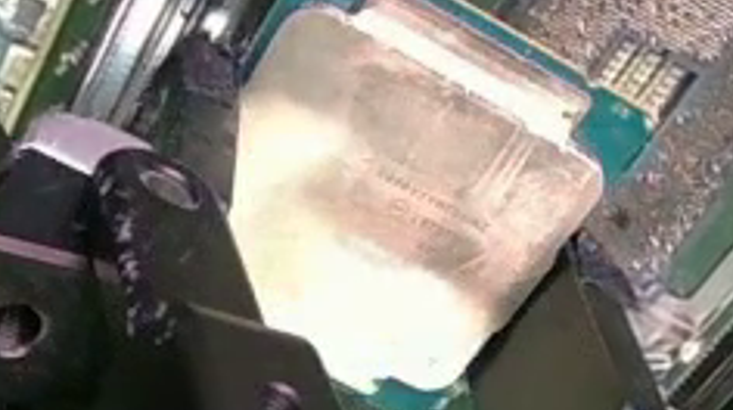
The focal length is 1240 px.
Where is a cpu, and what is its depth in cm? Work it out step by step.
Pixel: (417, 191)
Opposite edges: (243, 85), (539, 279)
Apparent span = √((539 - 243)² + (279 - 85)²) = 354 px
Actual span ≈ 4.3 cm
Distance from the camera = focal length · actual span / apparent span = 1240 · 4.3 / 354 = 15.1 cm
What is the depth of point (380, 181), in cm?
14.2
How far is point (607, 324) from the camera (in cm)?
13.8
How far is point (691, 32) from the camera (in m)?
0.185
